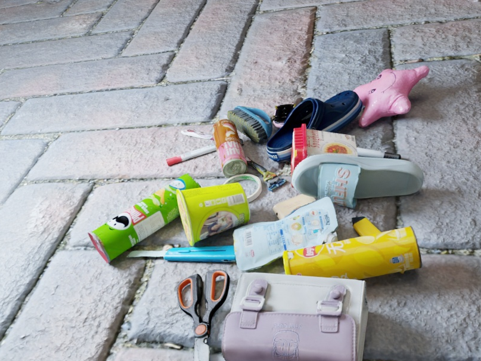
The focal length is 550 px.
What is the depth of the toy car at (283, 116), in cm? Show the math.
Edges: (293, 103), (277, 127)
Real span across the line of sight ≈ 6.8 cm
Apparent span = √((293 - 277)² + (127 - 103)²) = 29 px
Distance = focal length · real span / apparent span = 550 · 6.8 / 29 = 129.0 cm
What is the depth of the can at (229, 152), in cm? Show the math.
Edges: (221, 119), (237, 174)
Real span across the line of sight ≈ 12.8 cm
Apparent span = √((237 - 221)² + (174 - 119)²) = 57 px
Distance = focal length · real span / apparent span = 550 · 12.8 / 57 = 123.5 cm
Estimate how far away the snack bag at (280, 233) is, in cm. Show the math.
Edges: (234, 252), (336, 215)
Real span across the line of sight ≈ 19.4 cm
Apparent span = √((336 - 234)² + (252 - 215)²) = 109 px
Distance = focal length · real span / apparent span = 550 · 19.4 / 109 = 97.9 cm
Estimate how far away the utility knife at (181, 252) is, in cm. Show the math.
Edges: (128, 254), (235, 254)
Real span across the line of sight ≈ 20.2 cm
Apparent span = 235 - 128 = 107 px
Distance = focal length · real span / apparent span = 550 · 20.2 / 107 = 103.8 cm
